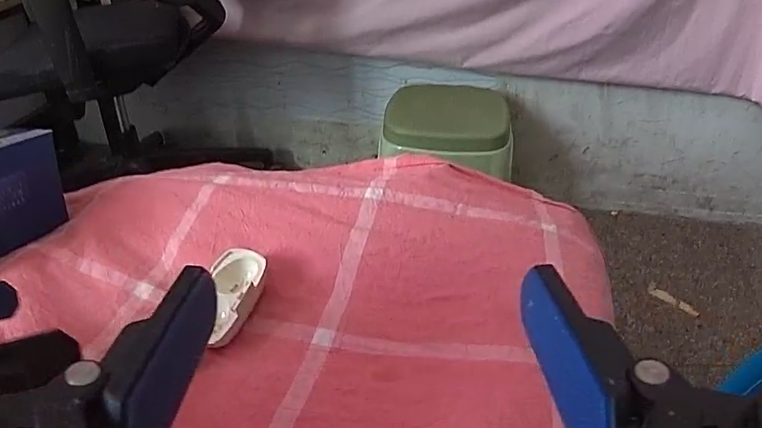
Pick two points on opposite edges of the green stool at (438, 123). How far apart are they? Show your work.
True size ≈ 23.5 cm
Endpoints: (383, 113), (513, 137)
Apparent size = √((513 - 383)² + (137 - 113)²) = 132 px
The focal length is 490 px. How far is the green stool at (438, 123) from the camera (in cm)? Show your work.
Distance from the camera = focal length × true size / apparent size = 490 × 23.5 / 132 = 87.2 cm
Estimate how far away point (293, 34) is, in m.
1.024
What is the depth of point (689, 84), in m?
0.821
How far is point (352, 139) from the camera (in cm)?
116.1
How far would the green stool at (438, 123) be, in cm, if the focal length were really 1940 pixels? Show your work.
Distance from the camera = focal length × true size / apparent size = 1940 × 23.5 / 132 = 345.4 cm
